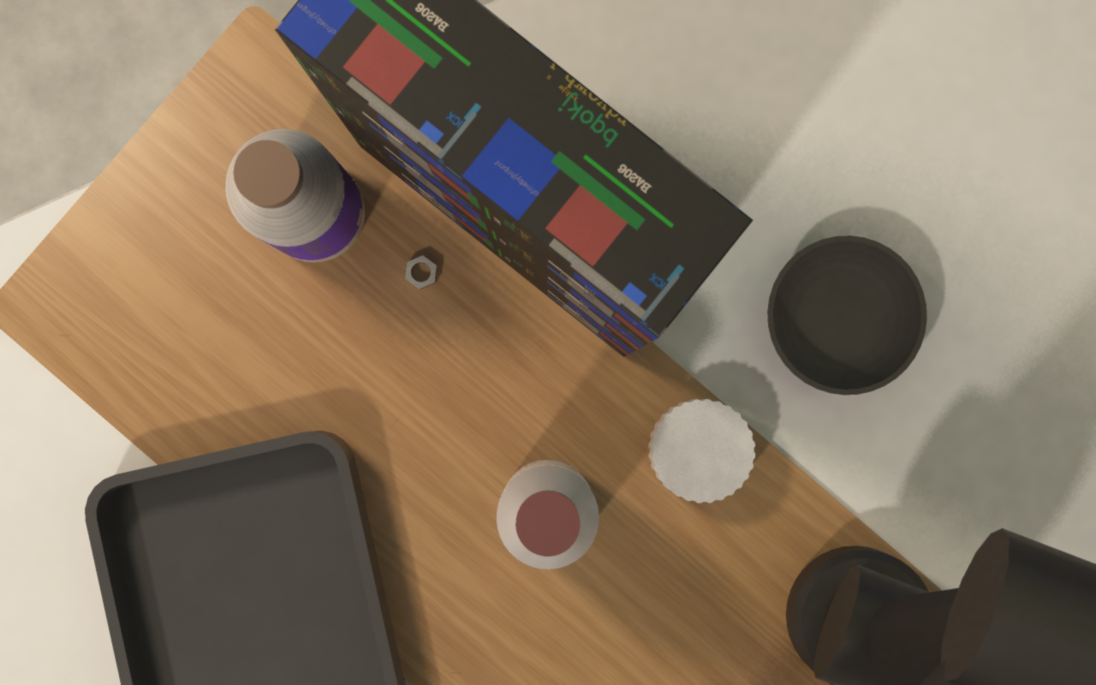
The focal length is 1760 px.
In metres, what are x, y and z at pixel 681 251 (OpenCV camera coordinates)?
(0.050, -0.034, 0.654)

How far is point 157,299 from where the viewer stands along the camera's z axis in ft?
3.153

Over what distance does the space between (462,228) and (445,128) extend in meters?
0.301

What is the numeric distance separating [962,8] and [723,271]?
197 millimetres

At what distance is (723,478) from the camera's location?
36.59 inches

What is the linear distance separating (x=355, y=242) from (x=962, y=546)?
0.372 meters

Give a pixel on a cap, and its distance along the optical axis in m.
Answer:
[701, 450], 0.930 m

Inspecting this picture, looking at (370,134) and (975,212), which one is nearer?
(370,134)

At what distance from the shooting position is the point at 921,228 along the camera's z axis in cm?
96.6

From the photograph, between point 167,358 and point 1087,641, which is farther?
point 167,358

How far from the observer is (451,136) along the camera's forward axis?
656 millimetres

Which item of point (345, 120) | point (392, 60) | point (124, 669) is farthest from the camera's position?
point (124, 669)

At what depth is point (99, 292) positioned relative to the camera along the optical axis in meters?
0.961

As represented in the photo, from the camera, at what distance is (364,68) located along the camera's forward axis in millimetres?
656

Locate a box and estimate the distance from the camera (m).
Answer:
(520, 157), 0.655 m

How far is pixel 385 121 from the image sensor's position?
67.0cm

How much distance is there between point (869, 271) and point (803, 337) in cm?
5.1

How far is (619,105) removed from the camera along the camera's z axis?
968mm

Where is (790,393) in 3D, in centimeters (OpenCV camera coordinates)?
(13.3, 2.8, 96.3)
